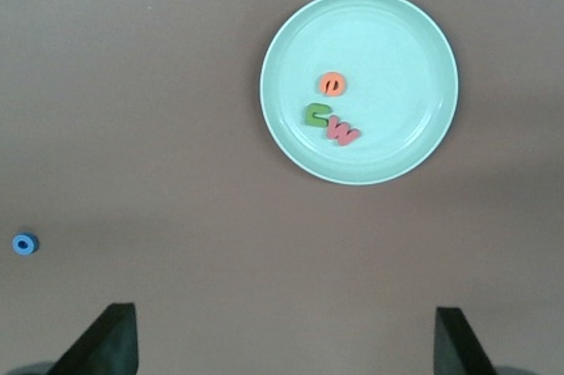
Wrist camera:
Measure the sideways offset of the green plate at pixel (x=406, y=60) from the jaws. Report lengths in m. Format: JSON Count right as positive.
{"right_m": 0.099}

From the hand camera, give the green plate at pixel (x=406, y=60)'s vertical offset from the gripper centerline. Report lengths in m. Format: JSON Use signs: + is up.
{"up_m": 0.093}

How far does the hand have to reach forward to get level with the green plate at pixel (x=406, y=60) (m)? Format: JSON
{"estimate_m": 0.369}

